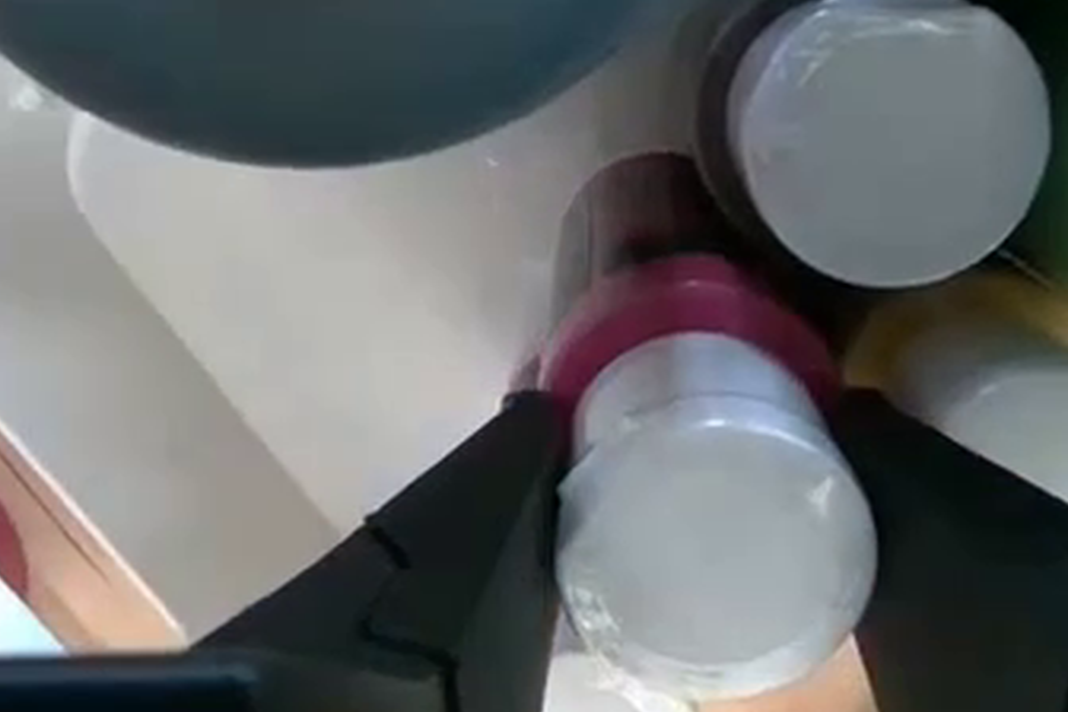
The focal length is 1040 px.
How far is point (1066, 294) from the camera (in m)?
0.108
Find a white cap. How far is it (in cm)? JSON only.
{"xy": [888, 90], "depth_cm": 8.8}
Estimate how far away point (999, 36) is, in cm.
8.7
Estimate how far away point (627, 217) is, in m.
0.133
